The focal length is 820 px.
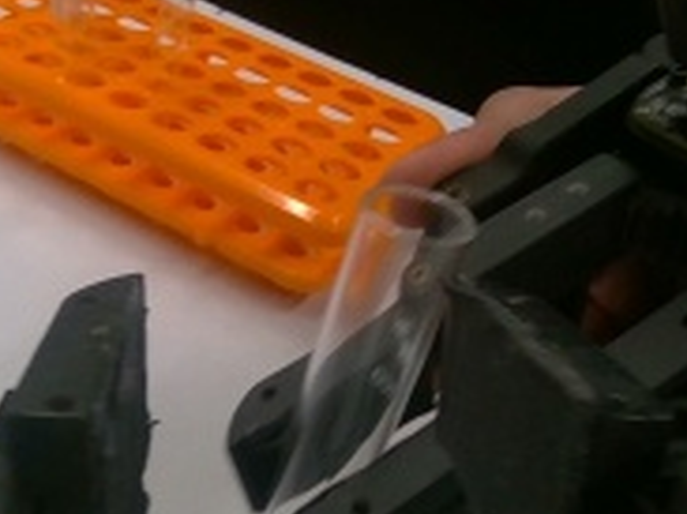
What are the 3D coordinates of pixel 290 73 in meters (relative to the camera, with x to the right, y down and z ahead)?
(-0.026, -0.086, 0.394)

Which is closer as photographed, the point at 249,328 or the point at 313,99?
the point at 249,328

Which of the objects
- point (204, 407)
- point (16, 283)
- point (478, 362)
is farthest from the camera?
point (16, 283)

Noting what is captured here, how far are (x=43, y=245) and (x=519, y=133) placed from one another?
21.3 centimetres

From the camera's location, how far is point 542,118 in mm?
181

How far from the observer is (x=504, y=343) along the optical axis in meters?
0.085

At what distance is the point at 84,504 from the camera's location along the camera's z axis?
0.241 feet

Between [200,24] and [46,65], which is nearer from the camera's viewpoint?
[46,65]

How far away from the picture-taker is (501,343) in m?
0.086

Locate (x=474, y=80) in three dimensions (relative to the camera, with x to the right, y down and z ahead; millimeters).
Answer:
(157, -218, 1077)

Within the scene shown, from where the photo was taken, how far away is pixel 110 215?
13.75 inches

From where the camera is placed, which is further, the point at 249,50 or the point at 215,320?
the point at 249,50

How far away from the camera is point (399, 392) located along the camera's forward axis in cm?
11.9

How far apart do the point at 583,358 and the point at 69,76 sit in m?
0.308

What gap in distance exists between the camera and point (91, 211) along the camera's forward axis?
347 millimetres

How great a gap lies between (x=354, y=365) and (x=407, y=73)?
3.426 feet

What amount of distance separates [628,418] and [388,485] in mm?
56

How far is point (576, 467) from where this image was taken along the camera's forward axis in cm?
7.2

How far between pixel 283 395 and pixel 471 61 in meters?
0.985

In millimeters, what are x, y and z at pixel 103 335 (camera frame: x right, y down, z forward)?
(-27, 9, 88)

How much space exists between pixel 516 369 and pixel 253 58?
33.7cm

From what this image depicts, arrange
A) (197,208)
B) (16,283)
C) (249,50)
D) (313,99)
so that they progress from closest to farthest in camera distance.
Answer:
(16,283) → (197,208) → (313,99) → (249,50)

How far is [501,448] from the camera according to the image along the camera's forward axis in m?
0.085
